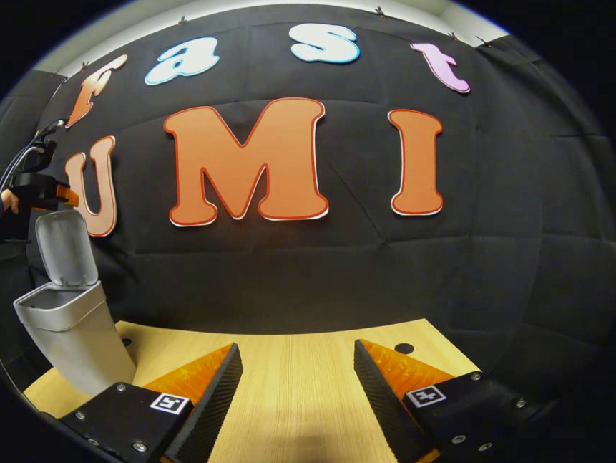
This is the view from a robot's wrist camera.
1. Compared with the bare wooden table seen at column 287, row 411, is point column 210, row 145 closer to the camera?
Nope
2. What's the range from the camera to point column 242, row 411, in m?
0.326m
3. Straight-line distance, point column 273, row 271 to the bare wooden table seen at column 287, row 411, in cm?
38.0cm
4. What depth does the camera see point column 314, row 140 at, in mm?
477mm
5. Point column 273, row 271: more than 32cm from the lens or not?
Yep
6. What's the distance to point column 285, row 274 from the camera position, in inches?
21.9in
